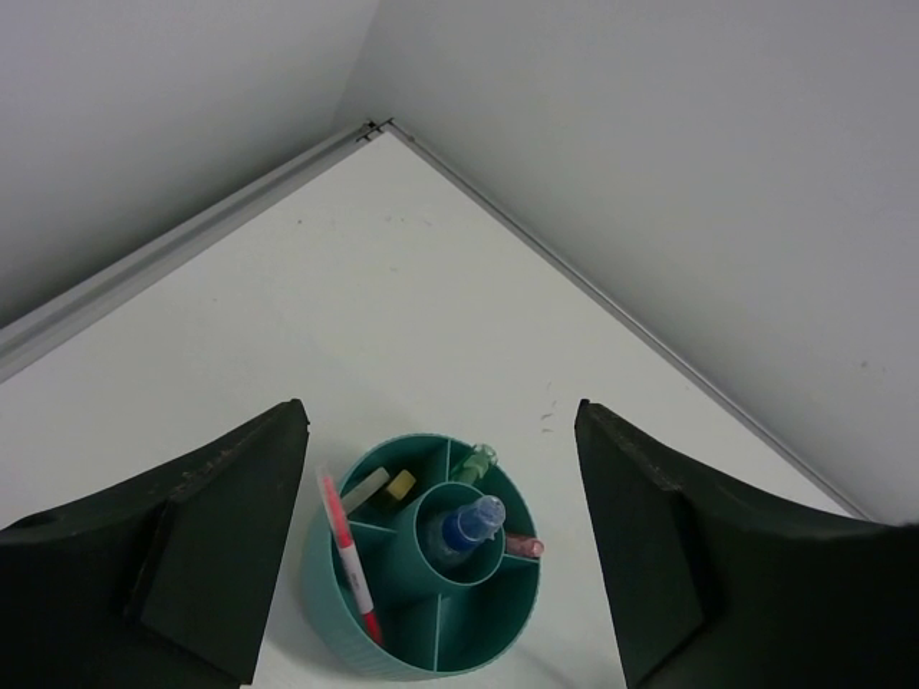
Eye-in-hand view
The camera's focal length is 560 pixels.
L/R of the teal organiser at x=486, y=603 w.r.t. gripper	Right
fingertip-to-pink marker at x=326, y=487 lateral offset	Left: 71 mm
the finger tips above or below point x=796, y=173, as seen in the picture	Below
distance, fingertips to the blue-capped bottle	196 mm
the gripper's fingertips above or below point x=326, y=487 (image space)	Above
